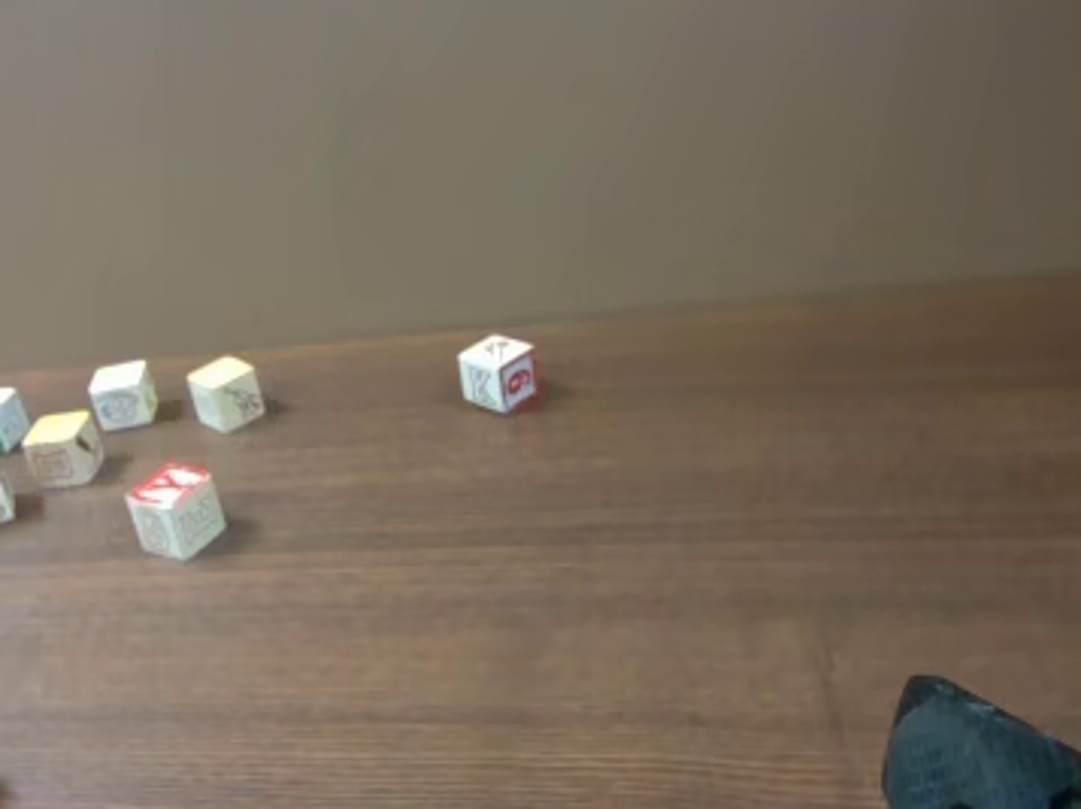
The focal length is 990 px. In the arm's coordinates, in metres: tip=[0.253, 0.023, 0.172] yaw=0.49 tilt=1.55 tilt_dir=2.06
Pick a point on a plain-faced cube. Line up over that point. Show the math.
Plain-faced cube: at (495, 365)
Going straight down, the gripper lands: below the picture
Gap right in the picture ≈ 0.017 m
Gap up in the picture ≈ 0.399 m
Picture right, in the arm's axes = (cos(yaw), sin(yaw)) = (cos(0.49), sin(0.49)) = (0.882, 0.471)
Picture up, in the arm's axes = (-sin(yaw), cos(yaw)) = (-0.471, 0.882)
Move = gap right · picture right + gap up · picture up = 0.017 · (0.882, 0.471) + 0.399 · (-0.471, 0.882) = (-0.173, 0.360) m
Goal = tip + move = (0.253, 0.023) + (-0.173, 0.360) = (0.080, 0.383) m
Length of the move = √((-0.173)² + 0.360²) = 0.399 m
Lined up before the move (within 0.02 m)? 0.399 ≥ 0.02, so no
